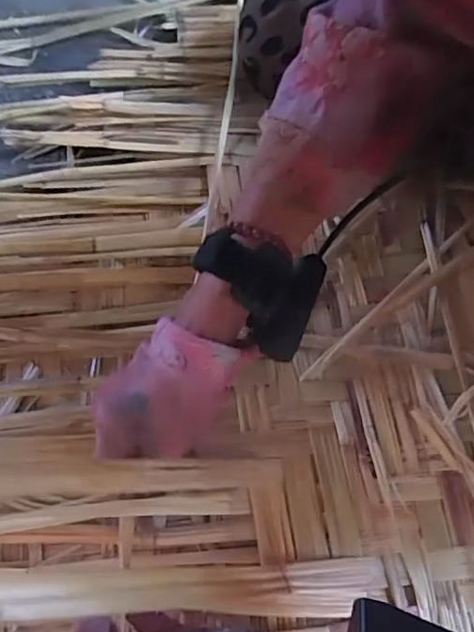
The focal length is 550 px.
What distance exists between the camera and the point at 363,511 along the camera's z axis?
1.315 feet

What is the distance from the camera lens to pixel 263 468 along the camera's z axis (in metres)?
0.396

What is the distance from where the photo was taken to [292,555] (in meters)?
0.375

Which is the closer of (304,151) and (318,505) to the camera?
(304,151)

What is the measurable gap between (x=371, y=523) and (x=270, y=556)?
0.274 feet

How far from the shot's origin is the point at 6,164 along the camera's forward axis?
53.3 centimetres

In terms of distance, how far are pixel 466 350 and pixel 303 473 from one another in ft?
0.593

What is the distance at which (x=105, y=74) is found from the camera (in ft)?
1.797

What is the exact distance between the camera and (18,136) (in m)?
0.525

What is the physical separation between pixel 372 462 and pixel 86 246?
29.6cm

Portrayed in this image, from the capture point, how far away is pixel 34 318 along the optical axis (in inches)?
17.95

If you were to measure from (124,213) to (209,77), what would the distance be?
0.517ft

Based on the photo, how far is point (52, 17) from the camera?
23.88 inches

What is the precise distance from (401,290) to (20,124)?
372 mm

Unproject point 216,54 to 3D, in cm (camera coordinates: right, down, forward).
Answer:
(-2.3, -23.9, 57.5)

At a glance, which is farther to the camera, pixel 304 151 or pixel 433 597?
pixel 433 597

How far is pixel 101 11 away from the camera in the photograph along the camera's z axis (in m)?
0.609

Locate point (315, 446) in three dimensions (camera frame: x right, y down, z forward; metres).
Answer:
(0.060, 0.107, 0.419)

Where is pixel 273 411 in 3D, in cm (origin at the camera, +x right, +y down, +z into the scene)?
(2.7, 8.2, 43.4)

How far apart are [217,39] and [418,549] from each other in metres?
0.499
